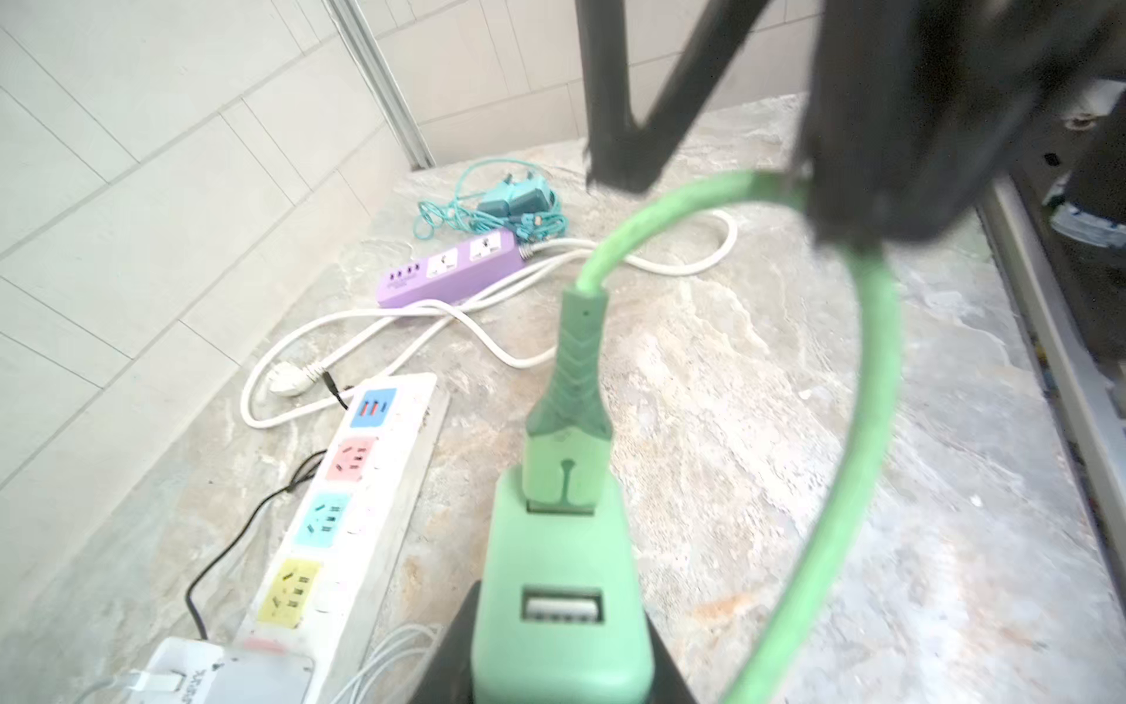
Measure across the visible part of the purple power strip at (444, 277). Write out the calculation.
Physical span ≈ 15.7 cm
Edges: (379, 303), (518, 249)
Apparent span = sqrt((518 - 379)^2 + (303 - 249)^2) = 149 px
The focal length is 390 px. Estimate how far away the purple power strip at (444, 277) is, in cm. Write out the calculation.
Distance from the camera = focal length * physical span / apparent span = 390 * 15.7 / 149 = 41.1 cm
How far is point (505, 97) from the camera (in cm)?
62.4
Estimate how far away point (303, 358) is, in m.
0.458
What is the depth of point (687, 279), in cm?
33.0
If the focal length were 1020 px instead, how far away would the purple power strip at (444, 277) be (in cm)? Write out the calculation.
Distance from the camera = focal length * physical span / apparent span = 1020 * 15.7 / 149 = 107.5 cm
